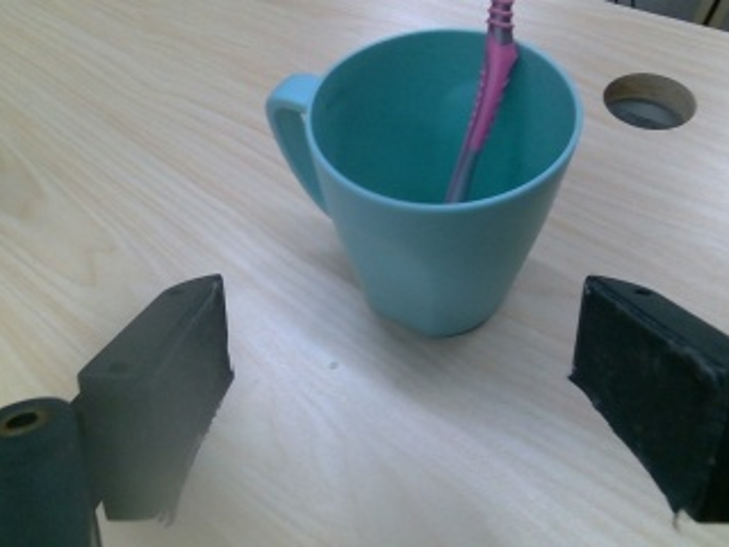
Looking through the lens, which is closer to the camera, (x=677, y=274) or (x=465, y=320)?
(x=465, y=320)

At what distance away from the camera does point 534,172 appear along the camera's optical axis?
19.2cm

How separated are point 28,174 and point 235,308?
188mm

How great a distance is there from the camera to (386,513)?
190mm

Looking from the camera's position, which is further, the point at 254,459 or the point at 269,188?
the point at 269,188

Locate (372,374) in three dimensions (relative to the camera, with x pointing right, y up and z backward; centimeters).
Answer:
(0.3, -4.5, -22.0)

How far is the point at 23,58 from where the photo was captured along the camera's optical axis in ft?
1.282

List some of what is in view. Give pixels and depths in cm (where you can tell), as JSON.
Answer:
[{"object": "mug", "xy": [445, 172]}, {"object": "utensil", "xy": [486, 96], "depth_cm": 17.6}]

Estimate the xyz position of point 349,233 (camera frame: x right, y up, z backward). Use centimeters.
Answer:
(-0.5, 1.4, -17.6)

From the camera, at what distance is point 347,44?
1.160 ft

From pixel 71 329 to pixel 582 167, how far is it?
282mm

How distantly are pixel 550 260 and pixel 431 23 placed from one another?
212mm

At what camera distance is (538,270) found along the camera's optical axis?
0.240 m

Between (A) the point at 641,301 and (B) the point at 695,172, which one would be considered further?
(B) the point at 695,172

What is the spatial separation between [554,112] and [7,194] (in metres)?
0.321

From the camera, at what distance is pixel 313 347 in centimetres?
23.0

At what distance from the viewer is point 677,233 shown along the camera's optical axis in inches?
9.58

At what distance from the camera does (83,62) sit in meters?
0.378
